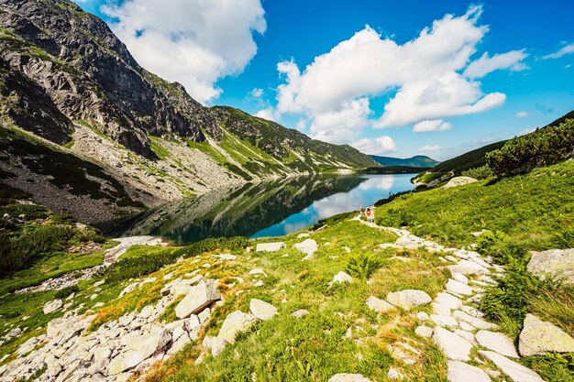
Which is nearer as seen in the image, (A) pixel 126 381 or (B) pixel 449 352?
(B) pixel 449 352

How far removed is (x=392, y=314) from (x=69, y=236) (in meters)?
53.0

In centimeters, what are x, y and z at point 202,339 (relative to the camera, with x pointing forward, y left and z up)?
(920, 356, -623)

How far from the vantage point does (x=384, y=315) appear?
7164 mm

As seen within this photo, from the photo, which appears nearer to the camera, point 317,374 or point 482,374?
point 482,374

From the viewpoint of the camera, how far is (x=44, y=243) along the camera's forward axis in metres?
34.1

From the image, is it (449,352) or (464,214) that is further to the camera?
(464,214)

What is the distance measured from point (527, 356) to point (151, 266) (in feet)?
93.1

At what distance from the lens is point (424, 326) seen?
618cm

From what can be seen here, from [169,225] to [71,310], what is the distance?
154ft

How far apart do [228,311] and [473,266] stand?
11.0 metres

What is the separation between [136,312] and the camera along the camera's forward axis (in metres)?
12.8

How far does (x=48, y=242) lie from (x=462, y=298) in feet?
170

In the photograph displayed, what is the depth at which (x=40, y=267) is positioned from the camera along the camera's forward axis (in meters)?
28.9

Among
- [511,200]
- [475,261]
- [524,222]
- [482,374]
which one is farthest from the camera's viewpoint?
[511,200]

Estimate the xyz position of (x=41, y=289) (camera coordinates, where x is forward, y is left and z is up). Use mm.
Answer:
(23656, 26431, -10572)

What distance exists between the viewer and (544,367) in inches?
169

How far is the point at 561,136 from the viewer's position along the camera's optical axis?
23.9 m

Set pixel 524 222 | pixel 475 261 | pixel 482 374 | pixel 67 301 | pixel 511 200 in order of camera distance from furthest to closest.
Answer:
pixel 67 301 → pixel 511 200 → pixel 524 222 → pixel 475 261 → pixel 482 374

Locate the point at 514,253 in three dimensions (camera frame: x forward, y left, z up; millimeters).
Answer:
(9820, -10193, -2789)

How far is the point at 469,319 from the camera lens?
635cm

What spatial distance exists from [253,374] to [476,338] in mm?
5955

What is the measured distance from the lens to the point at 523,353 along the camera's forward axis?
461cm
